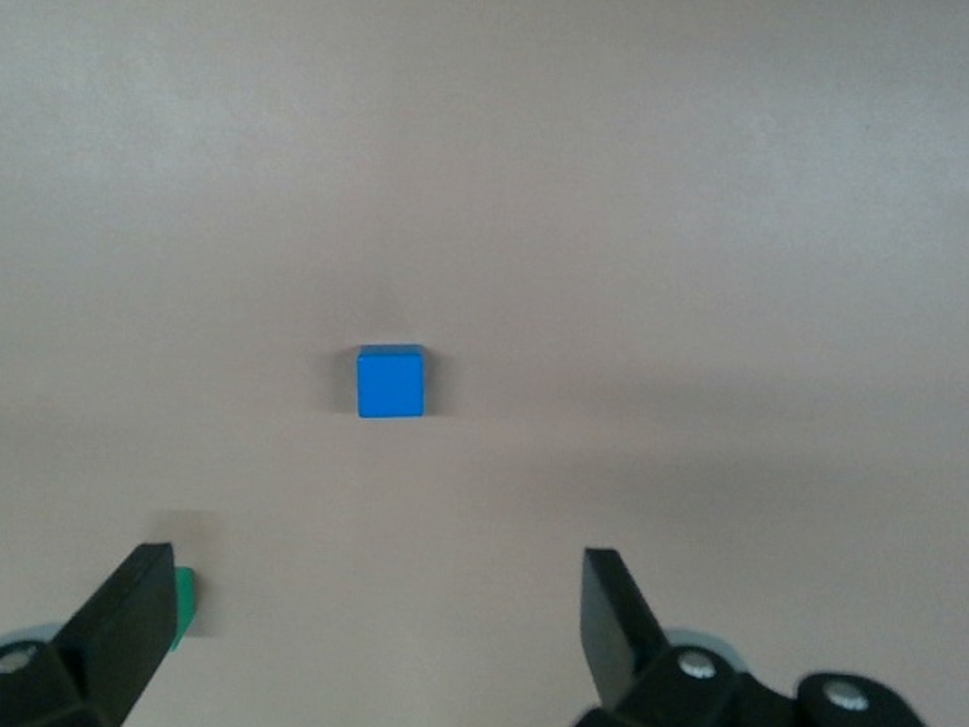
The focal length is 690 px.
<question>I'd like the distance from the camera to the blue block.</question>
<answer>53.6 cm from the camera.</answer>
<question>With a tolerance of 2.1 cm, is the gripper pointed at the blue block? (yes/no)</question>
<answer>No.</answer>
